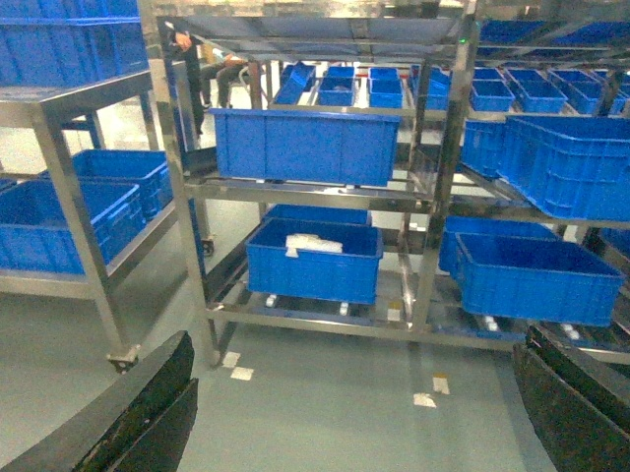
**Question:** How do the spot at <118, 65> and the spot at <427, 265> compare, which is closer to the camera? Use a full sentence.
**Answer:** Checking the spot at <118, 65> against the spot at <427, 265>, the one with less depth is the spot at <427, 265>.

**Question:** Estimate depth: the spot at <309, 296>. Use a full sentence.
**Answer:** From the look of it, the spot at <309, 296> is 1.28 m from the camera.

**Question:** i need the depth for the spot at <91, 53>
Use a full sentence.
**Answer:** The spot at <91, 53> lies at roughly 1.09 m from the camera.

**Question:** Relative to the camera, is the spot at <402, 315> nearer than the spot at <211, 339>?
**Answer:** No.

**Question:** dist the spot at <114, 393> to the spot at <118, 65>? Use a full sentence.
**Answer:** Going straight from the spot at <114, 393> to the spot at <118, 65> covers 1.40 m.

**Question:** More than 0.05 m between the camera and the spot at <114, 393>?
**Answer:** Yes.

